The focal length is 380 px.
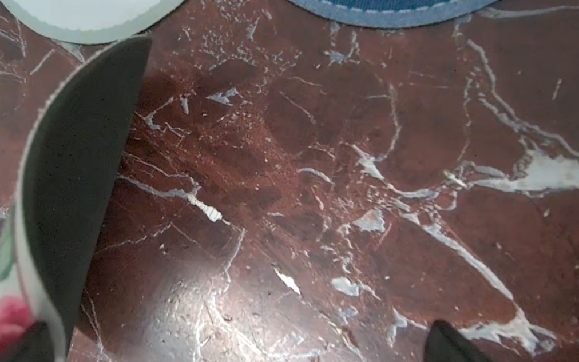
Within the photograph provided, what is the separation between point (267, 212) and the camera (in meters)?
0.20

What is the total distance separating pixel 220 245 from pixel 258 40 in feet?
0.33

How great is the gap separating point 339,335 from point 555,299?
0.09 metres

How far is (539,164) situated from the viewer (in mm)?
183

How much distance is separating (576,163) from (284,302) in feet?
0.46

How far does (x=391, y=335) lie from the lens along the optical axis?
0.20m

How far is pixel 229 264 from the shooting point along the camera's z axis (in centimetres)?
20.6

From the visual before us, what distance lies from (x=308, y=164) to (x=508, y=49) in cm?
10.0

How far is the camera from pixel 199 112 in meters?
0.20

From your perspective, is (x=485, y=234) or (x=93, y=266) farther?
(x=93, y=266)

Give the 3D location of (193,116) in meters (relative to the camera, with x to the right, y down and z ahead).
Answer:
(-0.052, -0.033, 0.200)

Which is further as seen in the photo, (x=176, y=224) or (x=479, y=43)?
(x=176, y=224)

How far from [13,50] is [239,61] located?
146 millimetres

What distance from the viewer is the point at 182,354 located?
215 millimetres

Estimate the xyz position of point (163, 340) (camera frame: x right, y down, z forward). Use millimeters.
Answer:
(-70, 80, 216)

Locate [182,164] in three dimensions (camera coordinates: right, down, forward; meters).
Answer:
(-0.058, -0.009, 0.204)

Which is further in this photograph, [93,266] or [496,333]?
[93,266]

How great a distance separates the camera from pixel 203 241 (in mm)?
207

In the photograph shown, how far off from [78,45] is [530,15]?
0.23m

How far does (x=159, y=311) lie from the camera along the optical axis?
214 mm

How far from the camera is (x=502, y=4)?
6.97 inches
